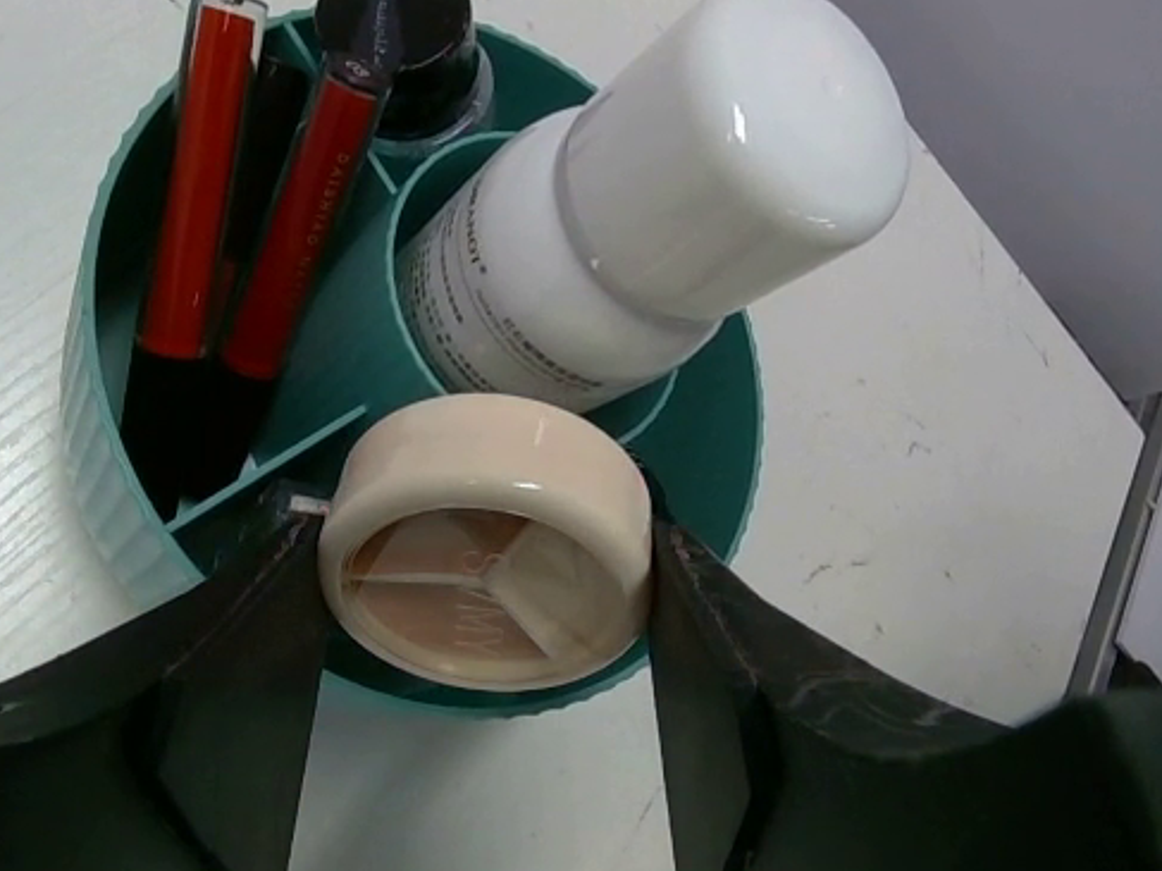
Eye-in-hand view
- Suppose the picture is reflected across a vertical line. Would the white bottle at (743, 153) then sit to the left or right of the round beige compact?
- Left
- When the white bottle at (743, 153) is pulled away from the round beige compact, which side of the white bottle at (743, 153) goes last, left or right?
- Left
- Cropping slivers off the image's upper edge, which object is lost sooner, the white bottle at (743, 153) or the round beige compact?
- The white bottle
